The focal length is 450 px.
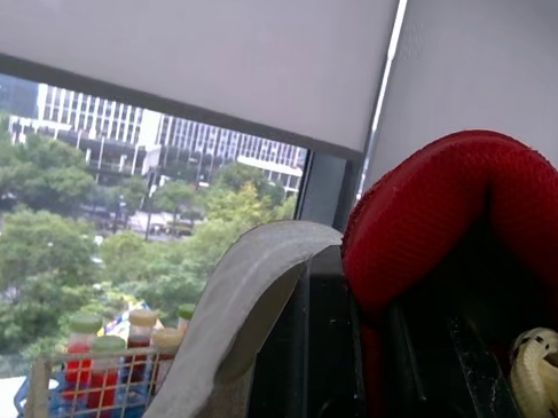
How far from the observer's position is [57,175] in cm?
89.0

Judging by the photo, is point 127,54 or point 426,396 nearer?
point 426,396

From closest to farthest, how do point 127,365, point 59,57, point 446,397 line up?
point 446,397, point 127,365, point 59,57

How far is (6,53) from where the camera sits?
0.76 m

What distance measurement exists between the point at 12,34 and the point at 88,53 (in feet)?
0.37

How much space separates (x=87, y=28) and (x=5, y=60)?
0.14 m

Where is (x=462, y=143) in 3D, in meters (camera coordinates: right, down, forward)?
(0.026, -0.009, 0.063)

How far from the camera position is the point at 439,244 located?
2.50 inches

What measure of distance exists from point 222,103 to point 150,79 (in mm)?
151

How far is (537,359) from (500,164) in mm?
28

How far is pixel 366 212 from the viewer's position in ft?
0.23

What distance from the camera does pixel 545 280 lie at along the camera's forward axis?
66 millimetres

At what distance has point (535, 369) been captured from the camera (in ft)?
0.19

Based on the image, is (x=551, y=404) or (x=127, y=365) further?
(x=127, y=365)

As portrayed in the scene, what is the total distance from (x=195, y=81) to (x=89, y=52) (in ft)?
0.64

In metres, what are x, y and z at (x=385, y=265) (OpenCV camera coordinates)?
(0.016, 0.008, 0.065)

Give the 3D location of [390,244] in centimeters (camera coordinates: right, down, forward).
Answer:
(1.6, 0.5, 6.4)

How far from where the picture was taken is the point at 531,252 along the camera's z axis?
64 mm

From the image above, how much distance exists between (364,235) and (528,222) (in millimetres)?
23

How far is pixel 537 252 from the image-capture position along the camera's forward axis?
0.209 ft

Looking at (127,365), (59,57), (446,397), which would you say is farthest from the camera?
(59,57)

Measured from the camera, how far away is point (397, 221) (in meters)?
0.06

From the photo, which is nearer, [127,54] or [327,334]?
[327,334]
